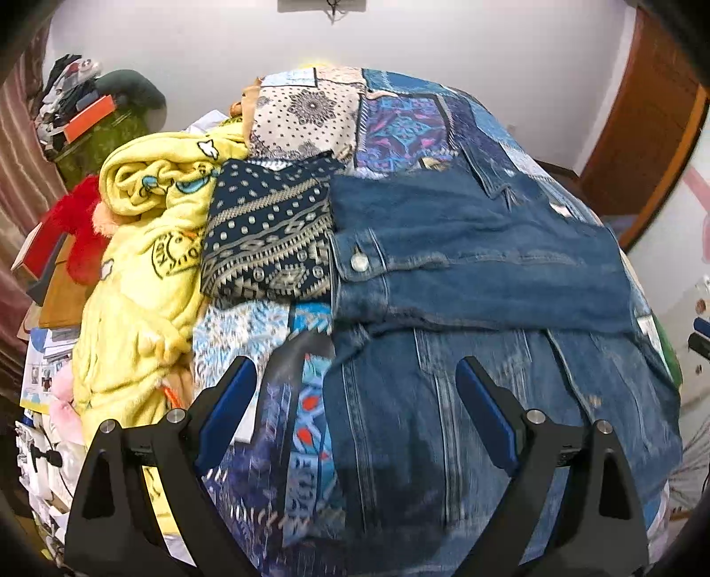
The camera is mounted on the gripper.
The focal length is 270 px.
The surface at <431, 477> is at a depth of 15.1 cm.
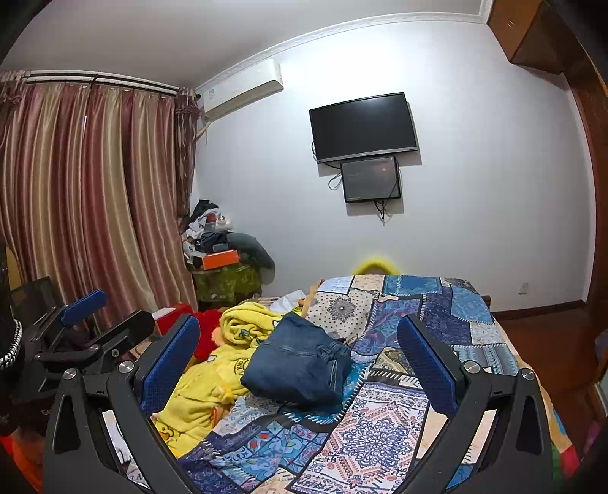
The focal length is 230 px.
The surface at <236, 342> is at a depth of 68.5 cm.
